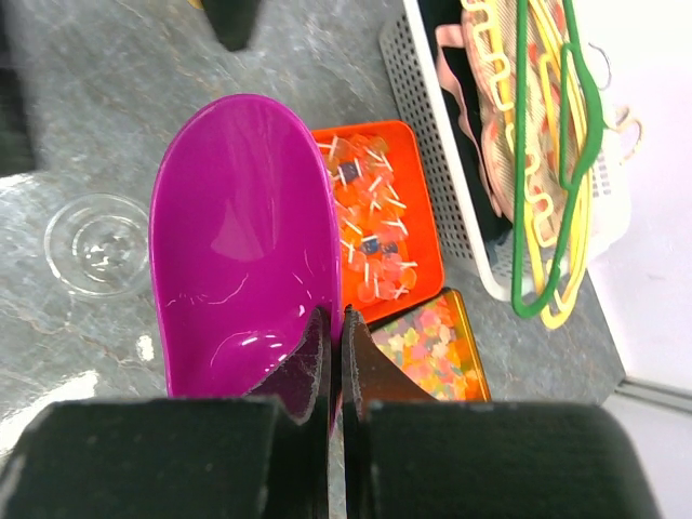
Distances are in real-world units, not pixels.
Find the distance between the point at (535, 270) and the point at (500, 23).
About 0.246 meters.
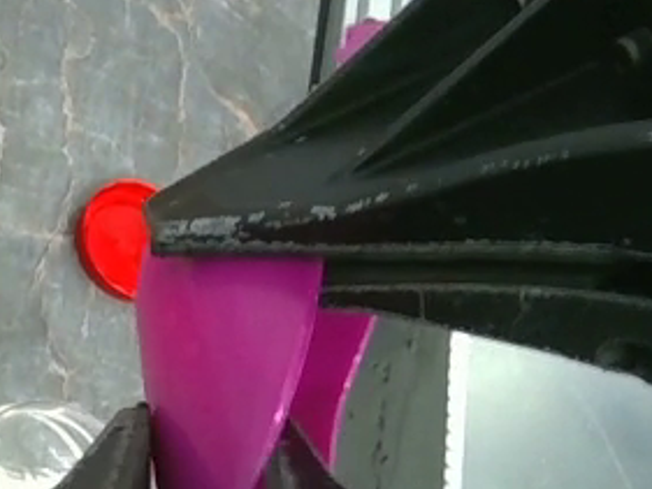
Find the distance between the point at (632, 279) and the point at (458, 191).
About 0.025 meters.
